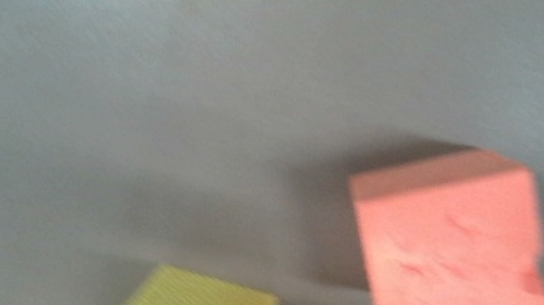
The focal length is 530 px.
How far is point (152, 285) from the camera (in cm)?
24.8
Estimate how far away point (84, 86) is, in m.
0.261
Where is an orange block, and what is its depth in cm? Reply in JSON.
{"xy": [451, 252], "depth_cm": 19.6}
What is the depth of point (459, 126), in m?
0.242
